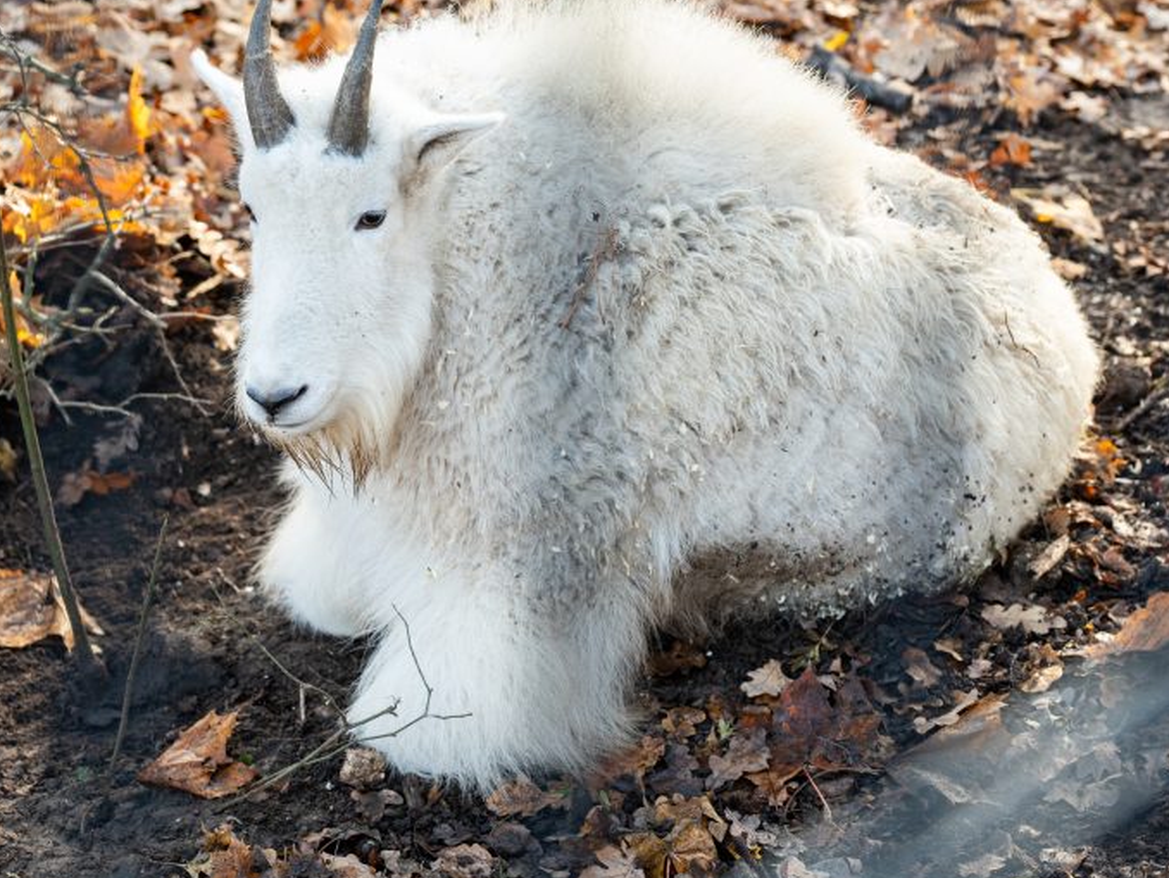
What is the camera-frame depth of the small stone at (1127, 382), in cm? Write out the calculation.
Edges: (1099, 386), (1152, 386)
Actual size parallel to the image plane ≈ 20.7 cm
Apparent size = 1152 - 1099 = 53 px
Focal length ≈ 1400 px
Distance = focal length * actual size / apparent size = 1400 * 20.7 / 53 = 546.8 cm
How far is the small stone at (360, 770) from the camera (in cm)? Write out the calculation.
Edges: (339, 770), (387, 770)
Actual size parallel to the image plane ≈ 14.2 cm
Apparent size = 387 - 339 = 48 px
Distance = focal length * actual size / apparent size = 1400 * 14.2 / 48 = 414.2 cm
